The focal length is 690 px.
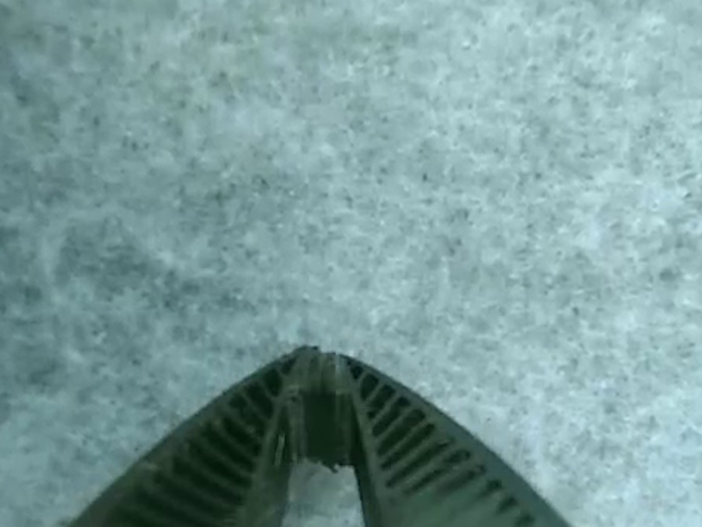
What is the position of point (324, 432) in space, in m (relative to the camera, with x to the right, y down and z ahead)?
(-0.004, 0.026, 0.110)

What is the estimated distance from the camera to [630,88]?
0.437 ft

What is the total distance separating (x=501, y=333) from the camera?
131mm

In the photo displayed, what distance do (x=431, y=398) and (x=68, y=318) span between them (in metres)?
0.07

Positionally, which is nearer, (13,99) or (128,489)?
(128,489)

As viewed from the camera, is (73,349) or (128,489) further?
(73,349)

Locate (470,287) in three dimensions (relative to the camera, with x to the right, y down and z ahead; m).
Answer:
(0.023, 0.005, 0.130)

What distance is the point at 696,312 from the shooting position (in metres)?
0.14

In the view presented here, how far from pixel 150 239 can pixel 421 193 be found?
0.164 ft

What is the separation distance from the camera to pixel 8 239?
0.12 m

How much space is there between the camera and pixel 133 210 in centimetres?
12.5

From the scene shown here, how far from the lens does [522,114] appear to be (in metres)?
0.13

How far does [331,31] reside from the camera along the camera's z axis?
0.13 m

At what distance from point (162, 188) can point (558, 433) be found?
0.283 feet

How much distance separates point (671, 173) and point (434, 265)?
0.05 m

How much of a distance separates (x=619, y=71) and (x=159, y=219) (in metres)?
0.09

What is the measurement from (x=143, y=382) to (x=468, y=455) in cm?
6.0

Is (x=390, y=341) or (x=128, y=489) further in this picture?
(x=390, y=341)

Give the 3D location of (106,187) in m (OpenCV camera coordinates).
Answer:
(-0.043, -0.014, 0.124)

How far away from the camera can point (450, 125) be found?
0.13 metres

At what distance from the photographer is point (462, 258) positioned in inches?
5.13
